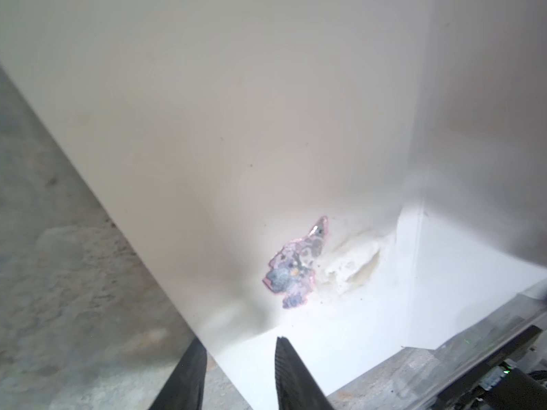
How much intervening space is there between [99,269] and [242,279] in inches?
1.86

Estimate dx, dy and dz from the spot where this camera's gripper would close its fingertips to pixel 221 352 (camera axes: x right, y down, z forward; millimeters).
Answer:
(-9, 5, 6)

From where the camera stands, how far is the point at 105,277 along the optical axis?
0.061 m

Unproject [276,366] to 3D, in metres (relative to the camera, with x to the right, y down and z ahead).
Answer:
(0.001, 0.061, 0.090)

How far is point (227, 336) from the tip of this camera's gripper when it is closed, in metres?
0.007

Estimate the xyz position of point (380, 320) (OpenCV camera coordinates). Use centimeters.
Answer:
(6.2, 6.5, 14.2)

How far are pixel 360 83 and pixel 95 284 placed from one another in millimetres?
96

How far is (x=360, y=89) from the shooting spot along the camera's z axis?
0.075m

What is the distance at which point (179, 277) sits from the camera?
0.238ft

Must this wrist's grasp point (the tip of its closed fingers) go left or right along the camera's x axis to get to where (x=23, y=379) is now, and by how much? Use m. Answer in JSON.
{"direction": "left", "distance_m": 0.064}

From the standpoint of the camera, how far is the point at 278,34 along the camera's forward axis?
0.194 ft

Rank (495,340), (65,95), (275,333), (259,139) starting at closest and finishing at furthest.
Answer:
(65,95)
(259,139)
(275,333)
(495,340)

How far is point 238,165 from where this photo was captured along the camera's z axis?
0.068 meters

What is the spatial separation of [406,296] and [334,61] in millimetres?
126

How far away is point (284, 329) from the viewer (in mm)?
109

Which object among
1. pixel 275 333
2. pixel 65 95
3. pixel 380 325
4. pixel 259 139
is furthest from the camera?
pixel 380 325

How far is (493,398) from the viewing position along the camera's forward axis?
345 mm

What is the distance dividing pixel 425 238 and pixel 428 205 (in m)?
0.019

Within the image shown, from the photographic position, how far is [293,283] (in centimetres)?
9.9

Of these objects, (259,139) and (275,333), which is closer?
(259,139)

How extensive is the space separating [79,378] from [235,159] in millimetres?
89

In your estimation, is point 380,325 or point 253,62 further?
point 380,325

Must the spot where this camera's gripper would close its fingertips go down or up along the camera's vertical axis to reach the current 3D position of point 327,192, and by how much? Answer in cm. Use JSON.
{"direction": "up", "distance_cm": 6.0}

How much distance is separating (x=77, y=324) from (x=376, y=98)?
4.48 inches

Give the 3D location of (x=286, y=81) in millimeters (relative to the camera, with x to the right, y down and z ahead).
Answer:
(3, -31, 64)

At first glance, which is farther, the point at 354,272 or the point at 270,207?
the point at 354,272

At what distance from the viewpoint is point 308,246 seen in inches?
3.72
